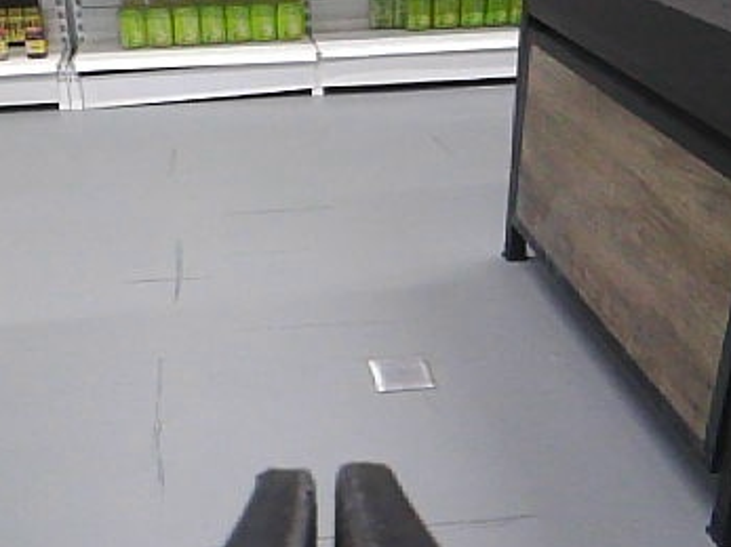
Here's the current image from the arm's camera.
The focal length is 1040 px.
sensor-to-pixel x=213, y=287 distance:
8.0 feet
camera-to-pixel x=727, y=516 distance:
5.1 feet
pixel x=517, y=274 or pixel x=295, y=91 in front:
Pixel x=517, y=274
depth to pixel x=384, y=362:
6.9 feet
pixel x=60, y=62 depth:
12.7 feet
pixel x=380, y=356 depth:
7.0 feet
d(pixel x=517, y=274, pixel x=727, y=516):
3.4 feet
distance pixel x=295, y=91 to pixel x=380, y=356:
6.8 feet
